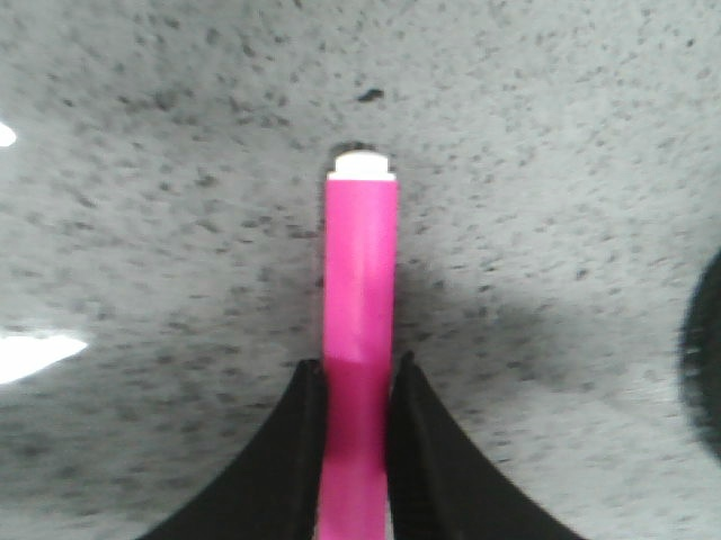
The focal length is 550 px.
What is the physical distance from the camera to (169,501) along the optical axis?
11.4cm

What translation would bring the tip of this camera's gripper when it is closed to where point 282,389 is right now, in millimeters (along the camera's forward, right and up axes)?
(1, -16, 3)

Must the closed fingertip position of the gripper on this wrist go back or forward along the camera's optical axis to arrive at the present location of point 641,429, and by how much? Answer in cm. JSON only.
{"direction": "forward", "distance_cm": 2.9}

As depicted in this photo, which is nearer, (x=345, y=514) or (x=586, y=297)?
(x=345, y=514)

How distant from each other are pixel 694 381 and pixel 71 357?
0.486 ft

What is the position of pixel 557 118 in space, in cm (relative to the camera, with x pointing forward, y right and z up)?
(12.6, 4.4, 2.9)

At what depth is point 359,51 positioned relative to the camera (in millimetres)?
113

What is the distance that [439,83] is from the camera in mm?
118

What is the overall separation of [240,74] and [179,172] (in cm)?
2.2

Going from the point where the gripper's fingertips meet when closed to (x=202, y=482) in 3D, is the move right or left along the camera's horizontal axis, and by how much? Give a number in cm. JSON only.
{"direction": "left", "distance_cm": 3.2}

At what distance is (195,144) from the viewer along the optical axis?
10.7 centimetres

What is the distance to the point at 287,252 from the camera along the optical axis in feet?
0.374

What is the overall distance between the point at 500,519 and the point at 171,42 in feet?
0.313

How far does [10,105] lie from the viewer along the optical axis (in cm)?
9.9

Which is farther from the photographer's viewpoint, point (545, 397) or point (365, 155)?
point (545, 397)

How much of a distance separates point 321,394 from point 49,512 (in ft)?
0.196

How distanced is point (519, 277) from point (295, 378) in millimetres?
57

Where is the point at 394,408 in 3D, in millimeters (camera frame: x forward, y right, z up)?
(101, 6, -29)

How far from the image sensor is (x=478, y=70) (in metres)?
0.120

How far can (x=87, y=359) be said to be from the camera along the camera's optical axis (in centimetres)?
10.7

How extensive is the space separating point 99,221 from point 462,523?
8.1 cm

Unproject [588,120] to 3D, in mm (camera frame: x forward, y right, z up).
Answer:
(129, 52, 29)

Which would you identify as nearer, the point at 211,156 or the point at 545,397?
the point at 211,156

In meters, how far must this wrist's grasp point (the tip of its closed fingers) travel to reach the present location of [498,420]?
0.038

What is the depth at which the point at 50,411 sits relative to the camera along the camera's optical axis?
0.106 meters
